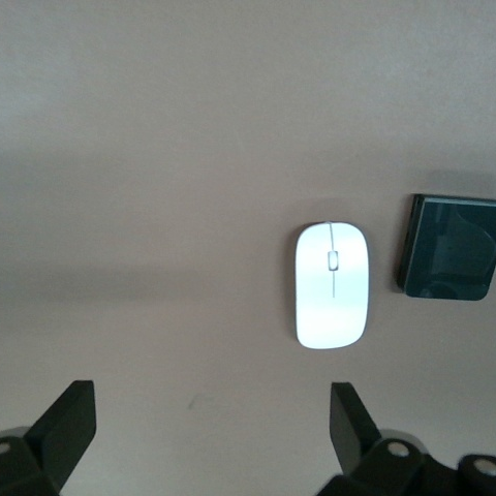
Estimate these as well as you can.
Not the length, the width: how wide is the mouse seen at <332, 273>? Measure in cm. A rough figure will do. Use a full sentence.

The mouse seen at <332, 273> is approximately 6 centimeters in width.

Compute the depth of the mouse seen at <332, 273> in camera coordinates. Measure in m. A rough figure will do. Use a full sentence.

The mouse seen at <332, 273> sits 0.31 meters from the camera.

